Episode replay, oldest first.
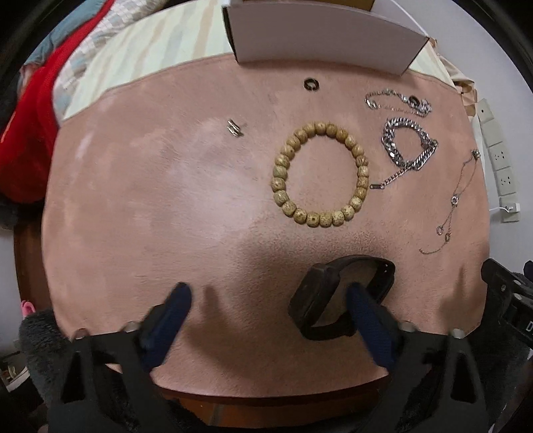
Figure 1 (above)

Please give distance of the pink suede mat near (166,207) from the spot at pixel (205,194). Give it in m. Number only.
0.035

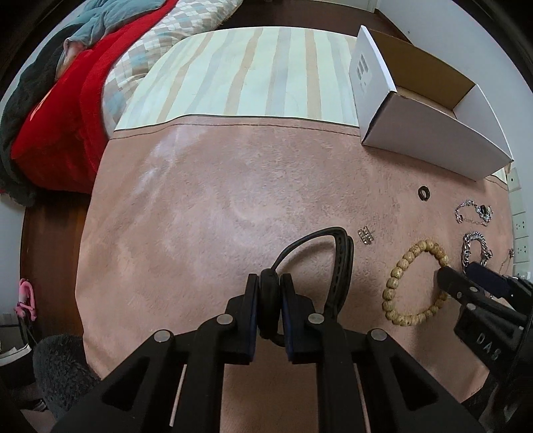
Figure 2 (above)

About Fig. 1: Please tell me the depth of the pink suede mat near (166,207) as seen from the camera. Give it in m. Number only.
0.151

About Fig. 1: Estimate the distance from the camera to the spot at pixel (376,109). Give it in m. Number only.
0.148

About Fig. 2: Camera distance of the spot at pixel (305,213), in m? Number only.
0.151

